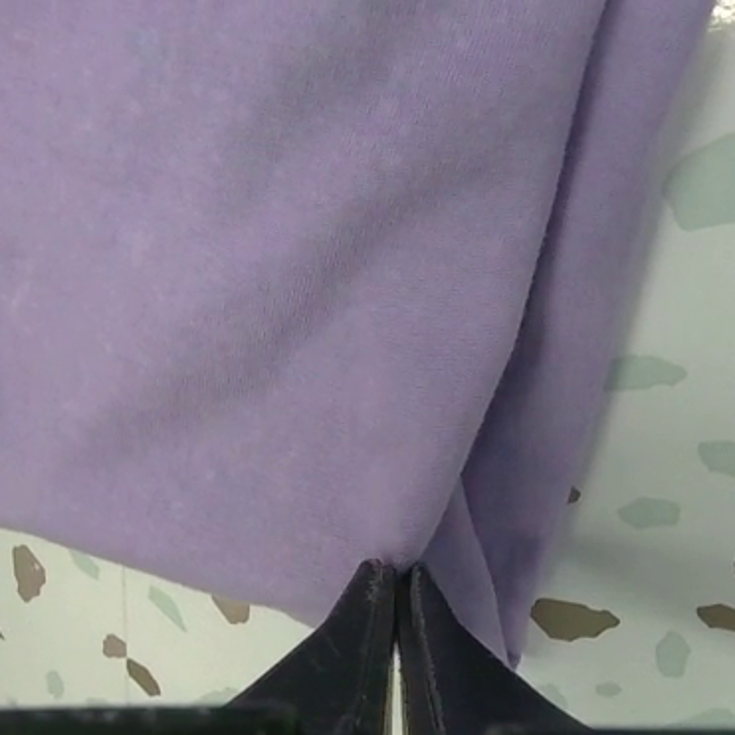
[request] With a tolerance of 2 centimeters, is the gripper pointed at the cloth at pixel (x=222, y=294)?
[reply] No
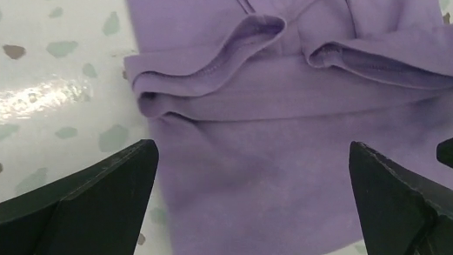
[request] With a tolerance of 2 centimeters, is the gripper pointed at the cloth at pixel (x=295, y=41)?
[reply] No
